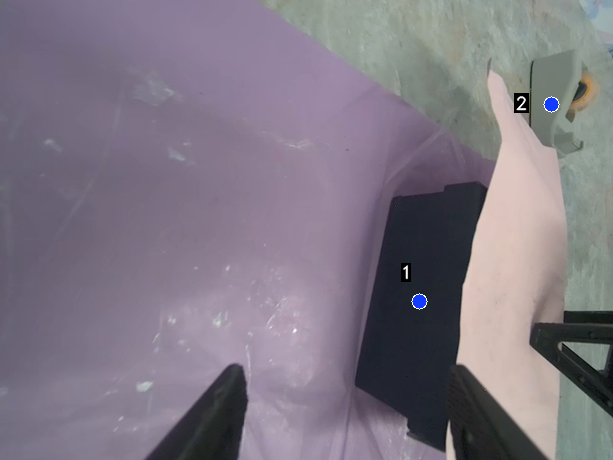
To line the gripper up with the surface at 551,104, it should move 24.8 cm to the right and 1.0 cm up.
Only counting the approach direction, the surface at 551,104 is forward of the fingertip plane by 32.5 cm.
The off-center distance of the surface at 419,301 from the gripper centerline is 4.4 cm to the right.
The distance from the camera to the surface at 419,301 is 19.3 cm.
